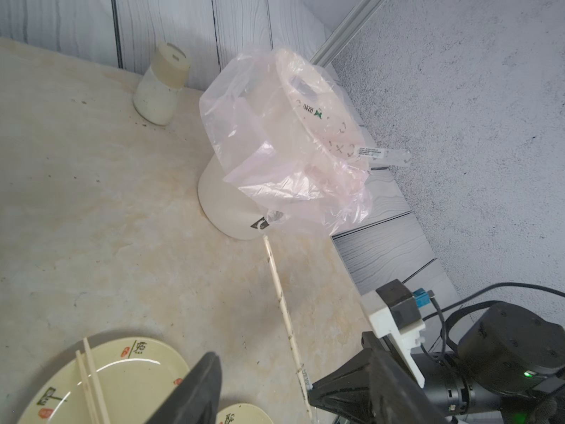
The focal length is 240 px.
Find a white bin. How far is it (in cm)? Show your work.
Position in the image: (223, 205)
Endpoints: (201, 175), (257, 237)
Size in pixels = √((257 − 201)² + (237 − 175)²) = 84 px
Physical size ≈ 13.9 cm
Distance = focal length × physical size ÷ size in pixels = 240 × 13.9 ÷ 84 = 39.7 cm
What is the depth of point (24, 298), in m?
0.232
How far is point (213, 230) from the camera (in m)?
0.413
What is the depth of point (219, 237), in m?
0.416
